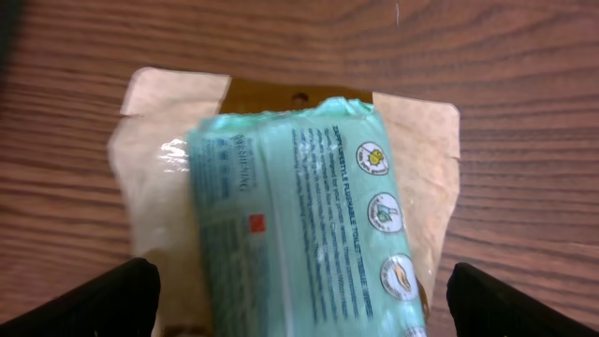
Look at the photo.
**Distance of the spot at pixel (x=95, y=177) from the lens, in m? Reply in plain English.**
Close to 0.143 m.

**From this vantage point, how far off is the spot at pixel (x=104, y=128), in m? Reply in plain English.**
Around 0.148 m.

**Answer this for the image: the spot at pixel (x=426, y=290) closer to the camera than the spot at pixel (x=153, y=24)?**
yep

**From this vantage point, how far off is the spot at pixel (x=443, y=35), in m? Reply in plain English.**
It's about 0.157 m away.

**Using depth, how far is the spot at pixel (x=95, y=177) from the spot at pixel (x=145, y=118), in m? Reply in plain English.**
Estimated: 0.036 m.

